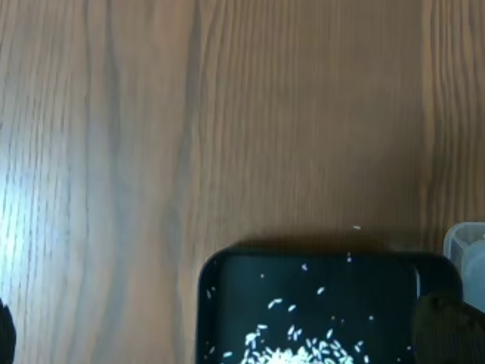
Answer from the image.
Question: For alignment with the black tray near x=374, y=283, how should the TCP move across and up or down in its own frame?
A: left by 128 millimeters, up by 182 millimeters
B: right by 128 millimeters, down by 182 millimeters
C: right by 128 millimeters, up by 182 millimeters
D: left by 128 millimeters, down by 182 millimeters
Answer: B: right by 128 millimeters, down by 182 millimeters

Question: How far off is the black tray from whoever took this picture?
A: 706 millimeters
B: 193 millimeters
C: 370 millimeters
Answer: C: 370 millimeters

